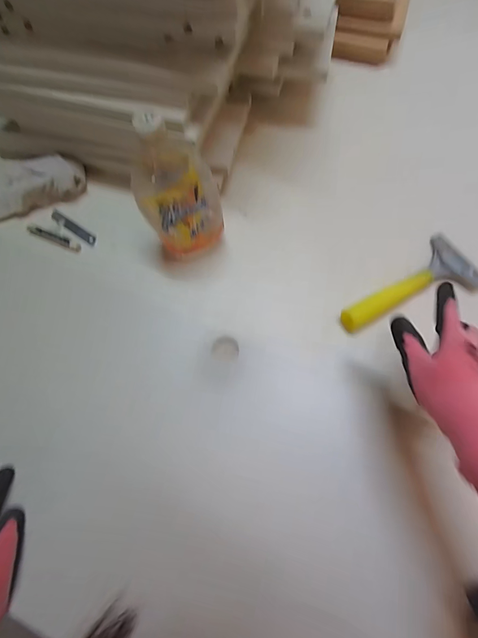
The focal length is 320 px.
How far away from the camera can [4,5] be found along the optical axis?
16.14 inches

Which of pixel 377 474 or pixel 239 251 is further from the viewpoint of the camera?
pixel 239 251

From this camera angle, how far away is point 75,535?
1.390 ft

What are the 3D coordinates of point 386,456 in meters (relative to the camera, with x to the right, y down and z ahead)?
(0.169, 0.158, 0.367)

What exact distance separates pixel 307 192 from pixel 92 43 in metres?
0.39

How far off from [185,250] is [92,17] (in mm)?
328

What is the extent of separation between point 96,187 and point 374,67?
1.984ft

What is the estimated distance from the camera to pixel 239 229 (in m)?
0.49

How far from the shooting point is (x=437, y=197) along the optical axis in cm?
57.6

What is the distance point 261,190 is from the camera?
0.55 m

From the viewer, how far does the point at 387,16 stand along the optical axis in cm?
60.4

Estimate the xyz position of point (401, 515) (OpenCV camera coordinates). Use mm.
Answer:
(174, 211, 343)

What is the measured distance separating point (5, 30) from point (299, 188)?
473 mm

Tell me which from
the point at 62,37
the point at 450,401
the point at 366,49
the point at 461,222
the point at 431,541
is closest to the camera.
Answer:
the point at 450,401

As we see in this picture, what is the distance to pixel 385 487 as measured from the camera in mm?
359

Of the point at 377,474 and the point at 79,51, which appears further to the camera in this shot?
the point at 79,51

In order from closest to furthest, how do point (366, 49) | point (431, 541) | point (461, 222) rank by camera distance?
point (431, 541)
point (461, 222)
point (366, 49)

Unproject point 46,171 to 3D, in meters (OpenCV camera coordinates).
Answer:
(-0.299, -0.228, 0.496)

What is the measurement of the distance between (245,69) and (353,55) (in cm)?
30.0

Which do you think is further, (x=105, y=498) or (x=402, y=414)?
(x=105, y=498)

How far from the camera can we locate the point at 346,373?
1.350ft

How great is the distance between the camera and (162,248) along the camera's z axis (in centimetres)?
46.7

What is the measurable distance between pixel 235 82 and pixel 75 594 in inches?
31.52
